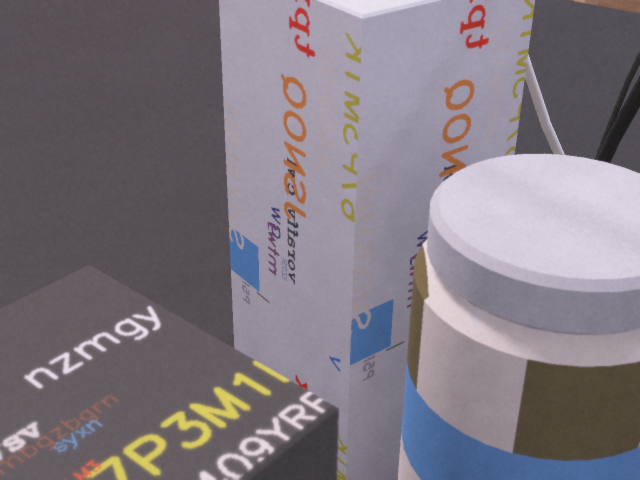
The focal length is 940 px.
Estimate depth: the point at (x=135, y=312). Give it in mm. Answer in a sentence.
The range from the camera to the point at (x=135, y=312) is 170 mm.
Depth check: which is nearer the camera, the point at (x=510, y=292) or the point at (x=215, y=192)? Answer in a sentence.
Between the point at (x=510, y=292) and the point at (x=215, y=192), the one more in the foreground is the point at (x=510, y=292).
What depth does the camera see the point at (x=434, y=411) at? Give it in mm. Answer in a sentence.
The distance from the camera to the point at (x=434, y=411) is 237 mm.
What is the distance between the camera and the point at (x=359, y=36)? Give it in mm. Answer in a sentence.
In camera coordinates, the point at (x=359, y=36) has a depth of 243 mm.
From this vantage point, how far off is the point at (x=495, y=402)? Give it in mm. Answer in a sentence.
The camera depth at the point at (x=495, y=402) is 220 mm.
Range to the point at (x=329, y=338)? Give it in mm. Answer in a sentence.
The z-distance from the camera to the point at (x=329, y=338) is 303 mm.
